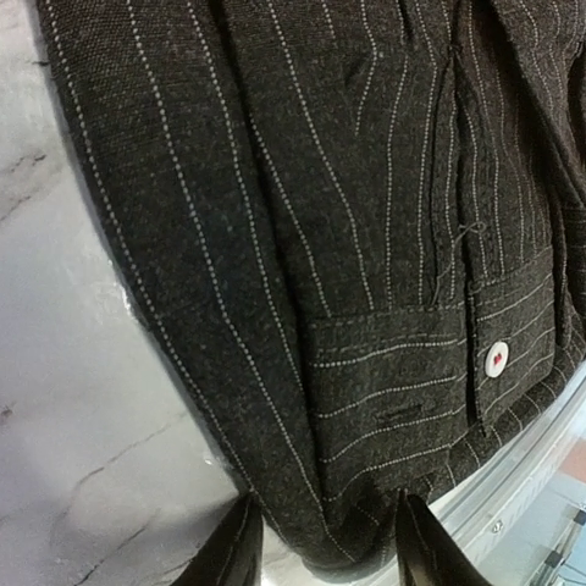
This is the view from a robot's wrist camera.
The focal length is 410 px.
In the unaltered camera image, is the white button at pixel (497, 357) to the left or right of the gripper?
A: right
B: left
A
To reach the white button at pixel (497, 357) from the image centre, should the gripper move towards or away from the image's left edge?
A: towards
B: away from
B
